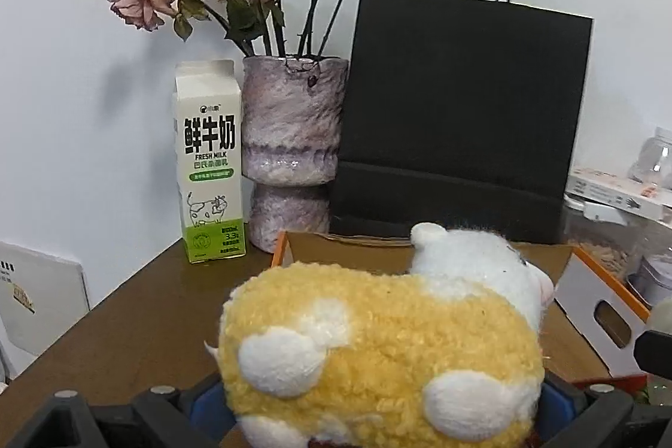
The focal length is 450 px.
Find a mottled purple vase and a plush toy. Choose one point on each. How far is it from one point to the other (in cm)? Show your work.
Mottled purple vase: pixel (291, 97), depth ~ 45.6 cm
Plush toy: pixel (420, 368), depth ~ 10.1 cm
Gap across the image ~ 22.4 cm
Depth gap = 45.6 - 10.1 = 35.5 cm
Total distance = sqrt(gap across the image**2 + depth gap**2) = sqrt(22.4**2 + 35.5**2) = 42.0 cm
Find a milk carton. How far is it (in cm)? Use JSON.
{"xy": [207, 91], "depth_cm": 43.8}
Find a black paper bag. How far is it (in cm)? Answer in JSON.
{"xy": [464, 94], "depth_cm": 44.4}
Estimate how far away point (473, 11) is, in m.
0.411
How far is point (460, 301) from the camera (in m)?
0.113
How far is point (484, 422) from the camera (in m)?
0.096
